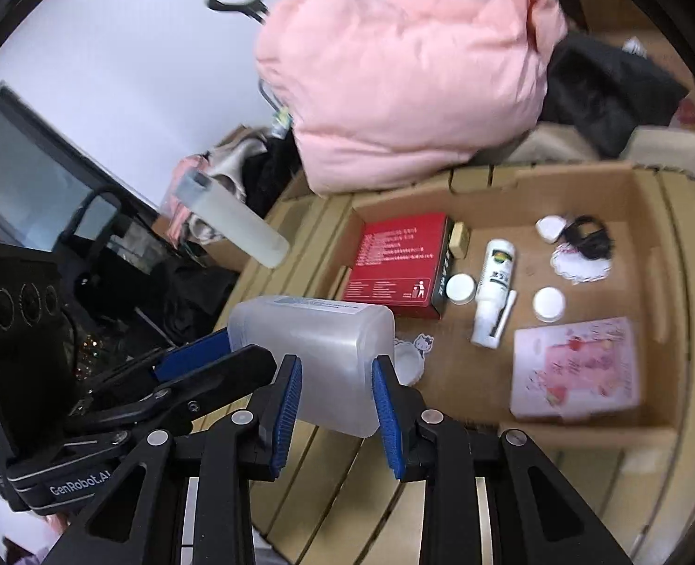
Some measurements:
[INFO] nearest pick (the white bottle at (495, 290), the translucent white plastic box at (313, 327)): the translucent white plastic box
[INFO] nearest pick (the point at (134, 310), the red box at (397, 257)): the red box at (397, 257)
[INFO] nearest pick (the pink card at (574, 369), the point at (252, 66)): the pink card at (574, 369)
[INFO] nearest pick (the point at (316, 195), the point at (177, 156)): the point at (316, 195)
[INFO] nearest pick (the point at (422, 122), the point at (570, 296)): the point at (570, 296)
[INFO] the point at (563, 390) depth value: 147mm
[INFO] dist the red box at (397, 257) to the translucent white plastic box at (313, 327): 175mm
